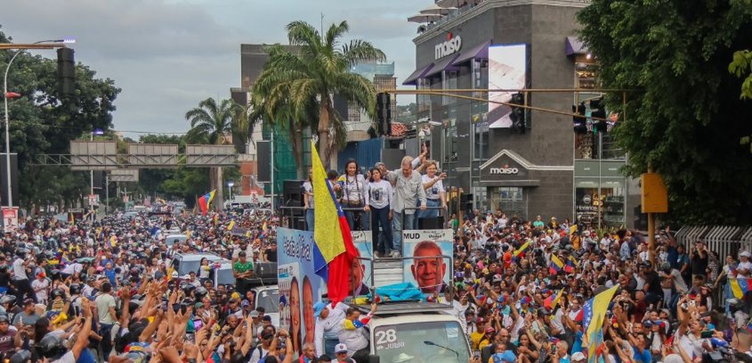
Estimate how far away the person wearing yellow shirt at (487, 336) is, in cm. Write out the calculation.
Edge pixels: (491, 326), (480, 350)
Physical size ≈ 39.2 cm
Size in pixels = √((491 − 480)² + (350 − 326)²) = 26 px
Focal length ≈ 990 px
Depth = focal length × physical size ÷ size in pixels = 990 × 39.2 ÷ 26 = 1492.6 cm
